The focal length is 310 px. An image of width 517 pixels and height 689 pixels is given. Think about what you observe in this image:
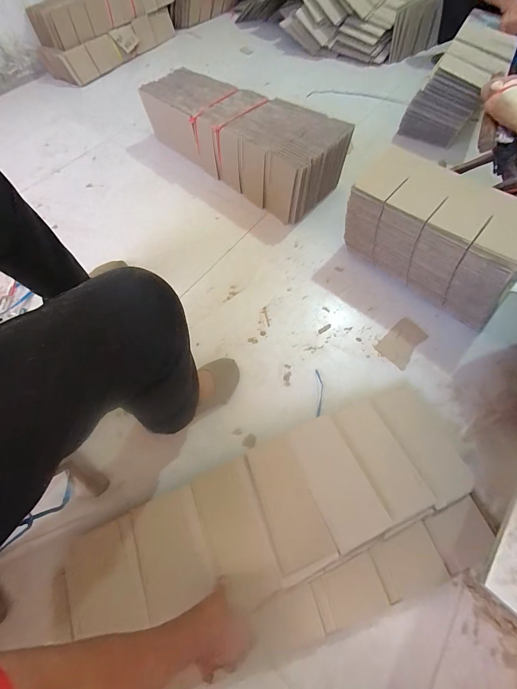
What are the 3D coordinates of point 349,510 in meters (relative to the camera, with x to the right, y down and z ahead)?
(0.149, 0.272, 0.576)

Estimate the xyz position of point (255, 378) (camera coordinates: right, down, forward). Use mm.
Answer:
(-11, 72, 740)

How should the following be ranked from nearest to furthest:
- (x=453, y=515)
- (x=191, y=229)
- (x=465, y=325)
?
(x=453, y=515)
(x=465, y=325)
(x=191, y=229)

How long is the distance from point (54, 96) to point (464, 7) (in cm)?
178.0

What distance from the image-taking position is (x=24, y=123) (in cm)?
107.9

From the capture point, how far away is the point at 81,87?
121.5 centimetres

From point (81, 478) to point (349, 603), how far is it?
511mm

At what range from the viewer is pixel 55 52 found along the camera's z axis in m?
1.12

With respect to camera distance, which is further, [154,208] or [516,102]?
[154,208]

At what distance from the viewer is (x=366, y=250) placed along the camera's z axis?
800 millimetres

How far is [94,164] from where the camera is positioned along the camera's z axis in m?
1.01

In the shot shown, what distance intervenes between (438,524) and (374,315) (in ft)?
1.43

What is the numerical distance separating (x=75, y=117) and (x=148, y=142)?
42.5 centimetres

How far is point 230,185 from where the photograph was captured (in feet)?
3.35

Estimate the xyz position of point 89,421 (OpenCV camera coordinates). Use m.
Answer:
(-0.189, 0.083, 0.344)

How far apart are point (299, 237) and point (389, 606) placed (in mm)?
810

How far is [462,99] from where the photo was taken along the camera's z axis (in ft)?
3.06

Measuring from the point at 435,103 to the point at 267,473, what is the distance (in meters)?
1.24

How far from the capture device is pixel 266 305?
2.670 feet

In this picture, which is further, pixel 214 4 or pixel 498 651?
pixel 214 4

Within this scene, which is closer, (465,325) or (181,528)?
(181,528)

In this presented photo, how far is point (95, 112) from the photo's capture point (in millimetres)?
1175

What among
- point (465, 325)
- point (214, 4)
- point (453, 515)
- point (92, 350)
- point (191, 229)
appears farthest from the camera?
point (214, 4)
